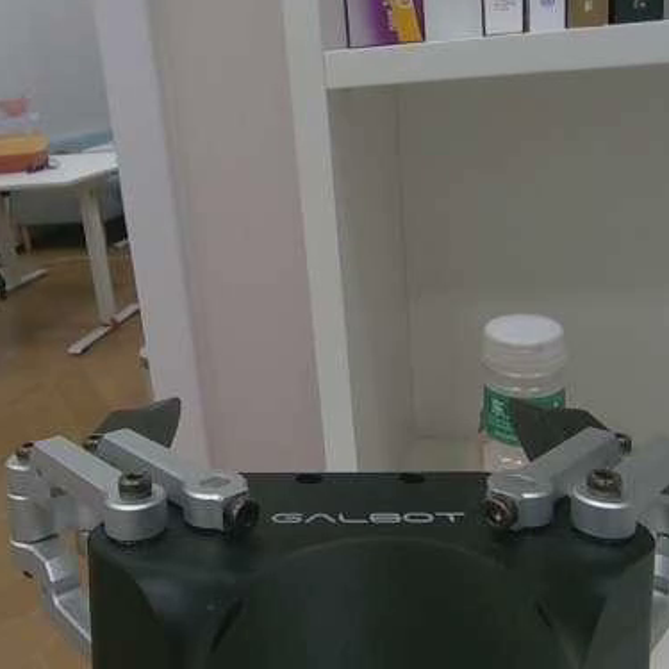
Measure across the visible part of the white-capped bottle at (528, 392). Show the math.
True size ≈ 4.0 cm
Endpoints: (485, 391), (565, 393)
Size in the image = √((565 − 485)² + (393 − 391)²) = 80 px
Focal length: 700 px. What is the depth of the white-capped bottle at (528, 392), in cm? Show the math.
Depth = focal length × true size / size in the image = 700 × 4.0 / 80 = 35.0 cm
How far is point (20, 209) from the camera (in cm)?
443.9
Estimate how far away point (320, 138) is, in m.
0.35
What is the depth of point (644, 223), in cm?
54.5
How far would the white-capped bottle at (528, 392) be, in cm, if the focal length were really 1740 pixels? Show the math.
Depth = focal length × true size / size in the image = 1740 × 4.0 / 80 = 87.0 cm
